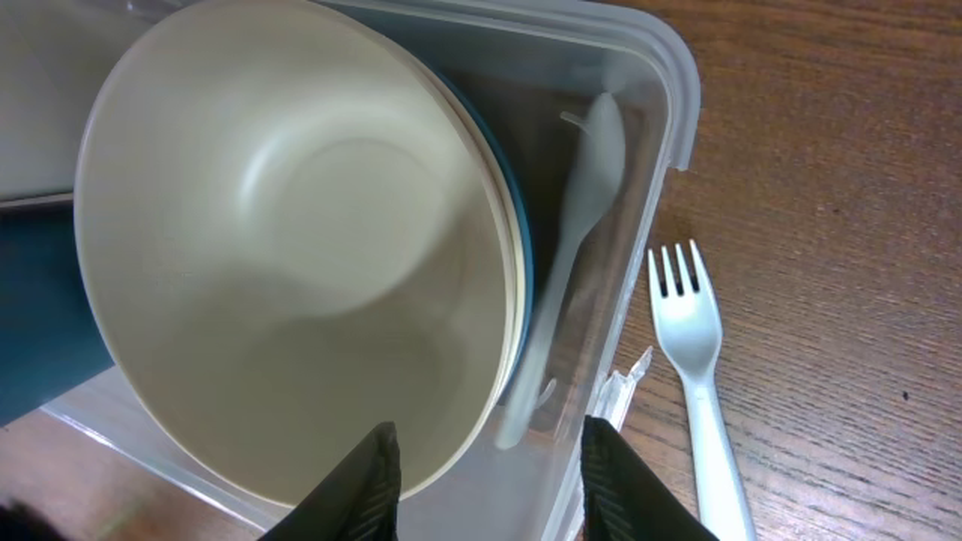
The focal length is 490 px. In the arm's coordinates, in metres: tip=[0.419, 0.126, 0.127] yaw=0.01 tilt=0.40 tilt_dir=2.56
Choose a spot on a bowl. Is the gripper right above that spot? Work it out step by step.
Bowl: at (295, 239)
Where the gripper would land: (578, 288)
Gap right in the picture ≈ -0.129 m
Gap up in the picture ≈ 0.019 m
Picture right, in the arm's axes = (cos(yaw), sin(yaw)) = (cos(0.01), sin(0.01)) = (1.000, 0.010)
Picture up, in the arm's axes = (-sin(yaw), cos(yaw)) = (-0.010, 1.000)
Move = gap right · picture right + gap up · picture up = -0.129 · (1.000, 0.010) + 0.019 · (-0.010, 1.000) = (-0.129, 0.018) m
Goal = tip + move = (0.419, 0.126) + (-0.129, 0.018) = (0.290, 0.144) m
Length of the move = √((-0.129)² + 0.018²) = 0.130 m
Lined up (within 0.02 m)? 0.130 ≥ 0.02, so no
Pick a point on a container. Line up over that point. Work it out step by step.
Container: at (532, 57)
Where the gripper would land: (578, 288)
Gap right in the picture ≈ -0.023 m
Gap up in the picture ≈ 0.098 m
Picture right, in the arm's axes = (cos(yaw), sin(yaw)) = (cos(0.01), sin(0.01)) = (1.000, 0.010)
Picture up, in the arm's axes = (-sin(yaw), cos(yaw)) = (-0.010, 1.000)
Move = gap right · picture right + gap up · picture up = -0.023 · (1.000, 0.010) + 0.098 · (-0.010, 1.000) = (-0.024, 0.098) m
Goal = tip + move = (0.419, 0.126) + (-0.024, 0.098) = (0.395, 0.224) m
Length of the move = √((-0.024)² + 0.098²) = 0.101 m
Lined up before the move (within 0.02 m)? 0.101 ≥ 0.02, so no
